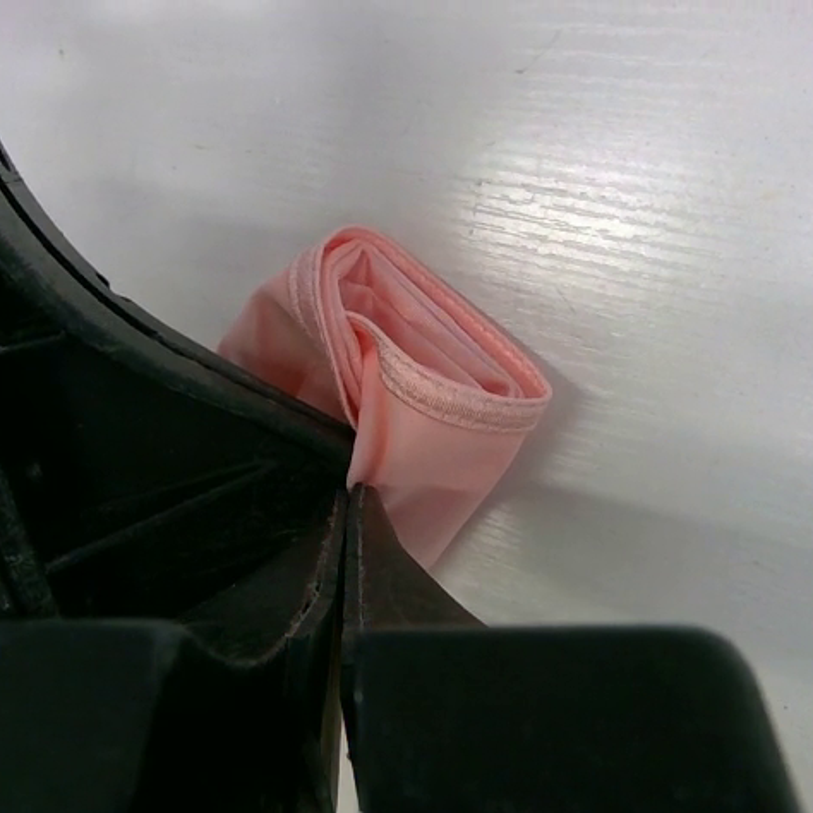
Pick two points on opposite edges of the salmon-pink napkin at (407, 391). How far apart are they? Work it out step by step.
Real span ≈ 7.0 cm
Edges: (290, 267), (495, 483)
Apparent span = sqrt((495 - 290)^2 + (483 - 267)^2) = 298 px
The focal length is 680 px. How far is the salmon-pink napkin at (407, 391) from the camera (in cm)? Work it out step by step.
Depth = focal length * real span / apparent span = 680 * 7.0 / 298 = 16.0 cm
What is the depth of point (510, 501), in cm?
16.9
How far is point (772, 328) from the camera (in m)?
0.135
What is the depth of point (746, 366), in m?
0.138
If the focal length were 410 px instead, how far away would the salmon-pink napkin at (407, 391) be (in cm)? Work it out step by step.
Depth = focal length * real span / apparent span = 410 * 7.0 / 298 = 9.6 cm
